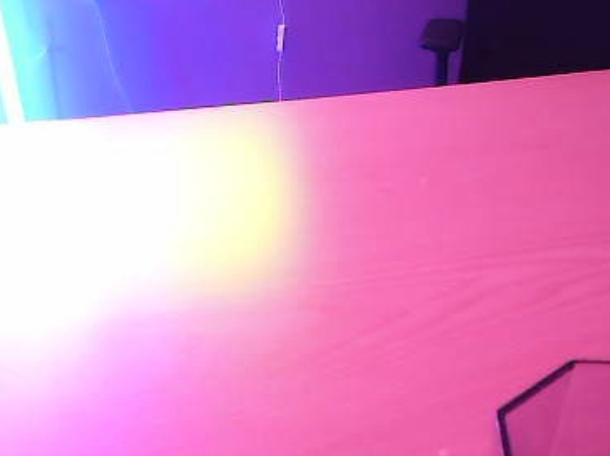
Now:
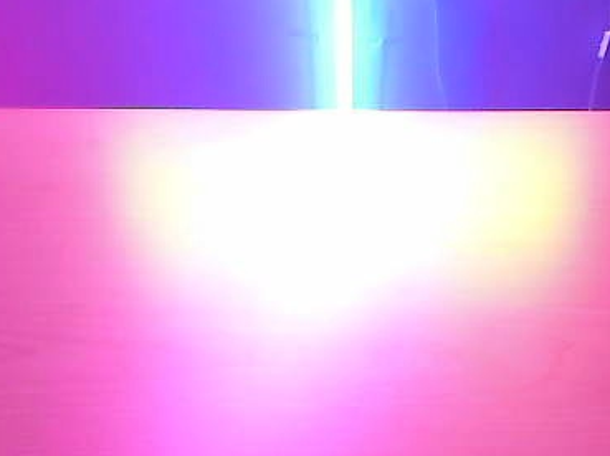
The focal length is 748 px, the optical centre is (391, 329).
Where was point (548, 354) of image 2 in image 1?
[180, 355]
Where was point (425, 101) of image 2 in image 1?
[106, 106]
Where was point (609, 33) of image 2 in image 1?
[282, 27]
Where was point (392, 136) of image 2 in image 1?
[24, 153]
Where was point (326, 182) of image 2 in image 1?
out of view
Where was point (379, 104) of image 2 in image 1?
[55, 115]
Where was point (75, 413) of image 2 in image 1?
out of view
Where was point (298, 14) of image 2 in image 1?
out of view
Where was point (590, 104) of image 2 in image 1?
[279, 95]
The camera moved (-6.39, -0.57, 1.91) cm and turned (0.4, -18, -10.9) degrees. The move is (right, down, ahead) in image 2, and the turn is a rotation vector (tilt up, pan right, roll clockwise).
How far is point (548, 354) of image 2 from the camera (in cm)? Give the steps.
In image 1: (180, 355)
Lens distortion: small
With the camera's turn undone = (180, 355) rotated by (-0.4, 18, 10.9) degrees = (417, 342)
Parallax in x = 417 - 548 = -131 px
Pixels from centre = 417 - 391 = 26 px
Depth = (focal length · move right - pixels from centre · move ahead) / parallax = (748 · (-6.39) - 26 · 1.91) / (-131) = (-4779.72 - 49.66) / (-131) = -4829.38 / (-131) = 36.9 cm
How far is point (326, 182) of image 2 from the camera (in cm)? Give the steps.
In image 1: out of view, so can't triangulate
Depth ≈ 55.8 cm
